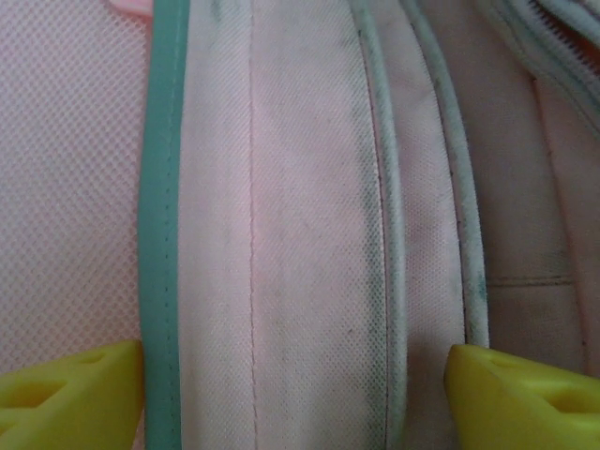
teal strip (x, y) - (161, 188)
